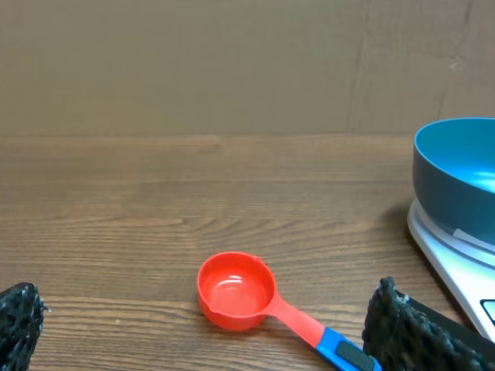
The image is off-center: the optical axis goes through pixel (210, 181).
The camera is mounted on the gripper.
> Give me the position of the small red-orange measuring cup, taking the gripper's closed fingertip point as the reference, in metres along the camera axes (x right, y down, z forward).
(0.027, 0.064, 0.194)
